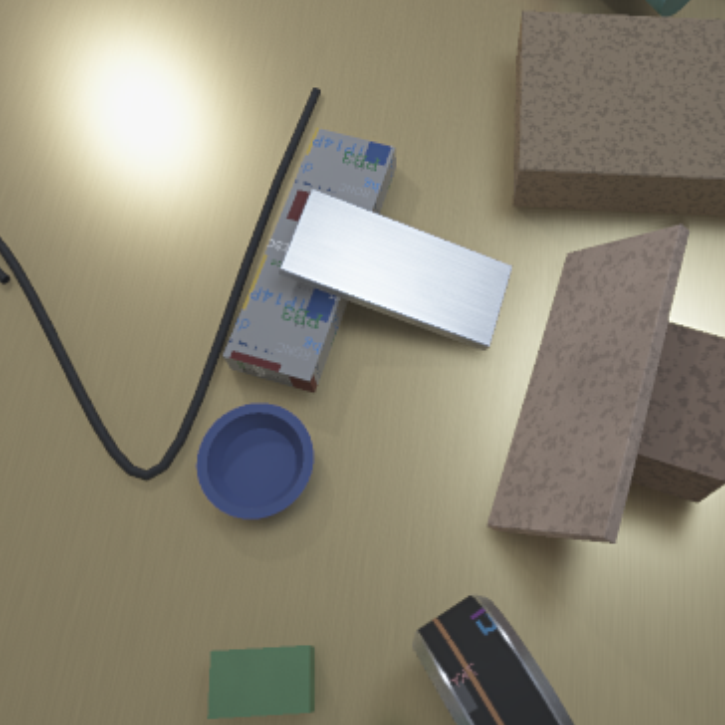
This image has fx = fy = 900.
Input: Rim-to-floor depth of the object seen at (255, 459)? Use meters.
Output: 0.010 meters
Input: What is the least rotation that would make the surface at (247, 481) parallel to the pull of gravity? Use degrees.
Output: 90°
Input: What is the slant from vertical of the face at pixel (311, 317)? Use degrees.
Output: 90°
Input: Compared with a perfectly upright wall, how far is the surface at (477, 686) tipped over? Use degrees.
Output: 71°
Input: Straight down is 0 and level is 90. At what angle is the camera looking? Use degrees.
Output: 20°
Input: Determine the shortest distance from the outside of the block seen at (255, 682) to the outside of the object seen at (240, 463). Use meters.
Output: 0.055 meters
